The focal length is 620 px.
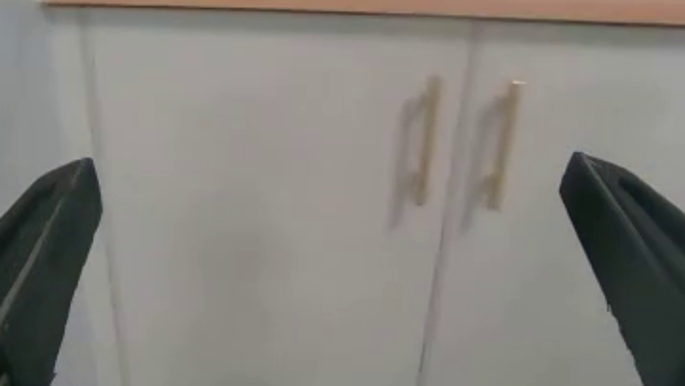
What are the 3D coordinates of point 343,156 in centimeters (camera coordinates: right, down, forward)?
(-0.2, -3.9, 68.6)

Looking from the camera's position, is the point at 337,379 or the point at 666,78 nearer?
the point at 666,78

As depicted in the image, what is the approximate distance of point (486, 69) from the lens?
0.652m

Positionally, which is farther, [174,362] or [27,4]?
[174,362]

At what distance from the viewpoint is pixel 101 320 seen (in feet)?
2.523

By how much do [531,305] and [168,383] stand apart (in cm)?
48.9

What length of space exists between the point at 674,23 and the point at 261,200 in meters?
0.457

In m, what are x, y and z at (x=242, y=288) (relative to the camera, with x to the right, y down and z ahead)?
(-0.126, 0.118, 0.758)

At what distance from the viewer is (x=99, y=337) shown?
2.569 ft

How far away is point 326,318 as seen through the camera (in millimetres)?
787

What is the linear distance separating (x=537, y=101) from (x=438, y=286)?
0.249 meters

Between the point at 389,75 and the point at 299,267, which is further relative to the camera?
the point at 299,267

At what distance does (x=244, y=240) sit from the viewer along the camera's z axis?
72.7cm

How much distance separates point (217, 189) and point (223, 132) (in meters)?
0.070

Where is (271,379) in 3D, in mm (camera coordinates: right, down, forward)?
(-99, 253, 830)

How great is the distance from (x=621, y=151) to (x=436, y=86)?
0.738 feet

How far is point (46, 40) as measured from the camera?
62.2 centimetres

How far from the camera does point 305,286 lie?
76.2 centimetres

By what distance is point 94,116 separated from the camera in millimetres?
648

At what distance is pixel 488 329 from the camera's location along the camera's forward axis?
31.92 inches

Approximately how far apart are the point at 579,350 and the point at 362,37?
510mm
